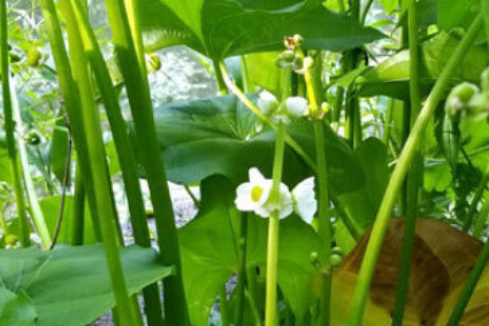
| viewer distance to the pond plant leaf at (427, 286) | 654 mm. |
| viewer distance to the white flower at (261, 196) | 510 mm. |
| viewer distance to the broad green leaf at (237, 144) | 699 mm. |
| viewer distance to the surface at (171, 309) | 565 mm. |
| viewer distance to the surface at (57, 319) | 552 mm. |
| viewer distance to the surface at (433, 274) | 648 mm. |
| the surface at (194, 164) camera range | 678 mm. |
| the white flower at (261, 196) ↔ the broad green leaf at (237, 144) distance | 195 mm. |
